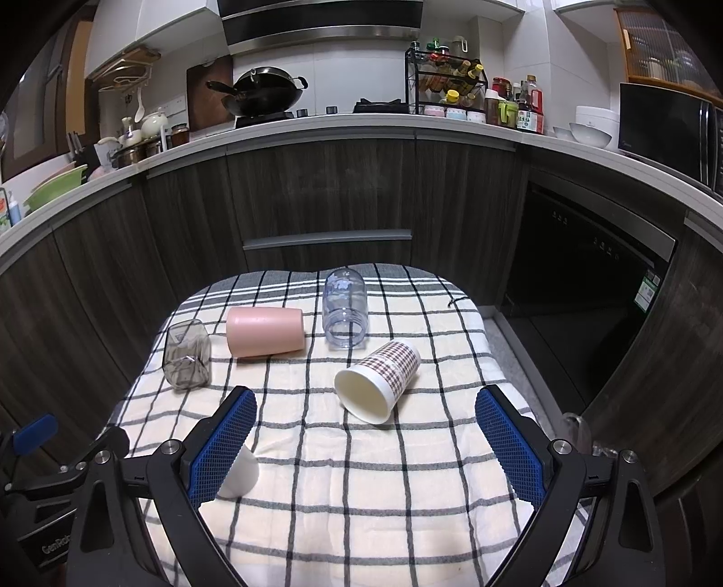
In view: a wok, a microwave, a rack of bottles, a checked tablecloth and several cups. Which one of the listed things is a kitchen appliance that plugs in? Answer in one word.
Microwave
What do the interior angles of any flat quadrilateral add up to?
They add up to 360 degrees.
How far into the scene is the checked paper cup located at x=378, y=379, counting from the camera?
approximately 26.8 cm
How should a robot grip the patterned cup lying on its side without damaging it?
Close the jaws gently around its sides so that the thin wall isn't crushed.
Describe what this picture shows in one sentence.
A gripper with blue pads reaches over a cloth-covered table with several cups on it, in a kitchen with dark wood-look cabinets.
